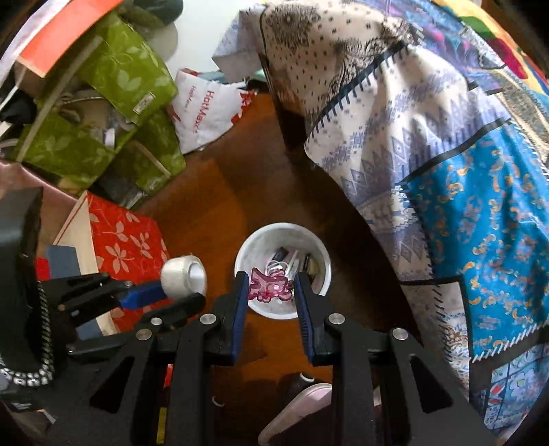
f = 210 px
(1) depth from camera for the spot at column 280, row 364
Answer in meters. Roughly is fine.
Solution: 0.51
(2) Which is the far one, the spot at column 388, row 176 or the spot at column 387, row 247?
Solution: spot at column 387, row 247
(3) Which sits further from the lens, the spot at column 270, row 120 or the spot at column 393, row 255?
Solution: spot at column 270, row 120
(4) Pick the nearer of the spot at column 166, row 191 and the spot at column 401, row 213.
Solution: spot at column 401, row 213
